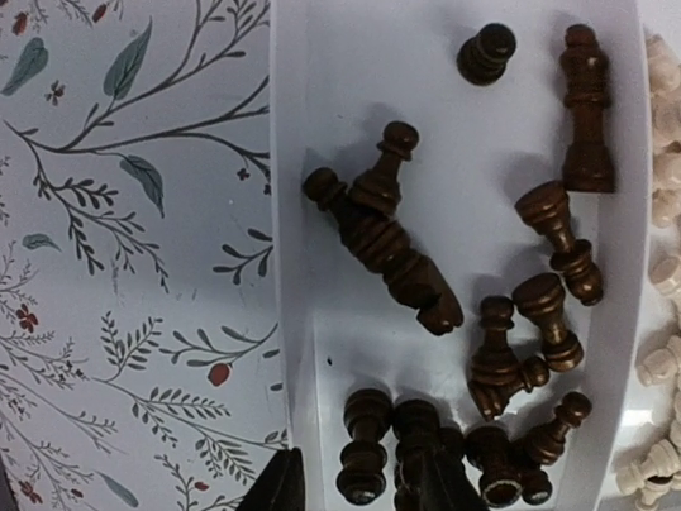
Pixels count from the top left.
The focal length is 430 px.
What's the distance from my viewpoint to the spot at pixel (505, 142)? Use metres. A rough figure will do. 0.13 metres
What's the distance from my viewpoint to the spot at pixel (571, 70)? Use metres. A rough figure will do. 0.11 metres
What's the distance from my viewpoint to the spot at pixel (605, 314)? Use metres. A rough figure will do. 0.12 metres
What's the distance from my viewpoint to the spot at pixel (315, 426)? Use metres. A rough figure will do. 0.15 metres
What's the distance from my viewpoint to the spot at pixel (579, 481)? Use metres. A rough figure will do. 0.13 metres
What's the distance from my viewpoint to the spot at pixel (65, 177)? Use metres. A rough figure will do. 0.15 metres
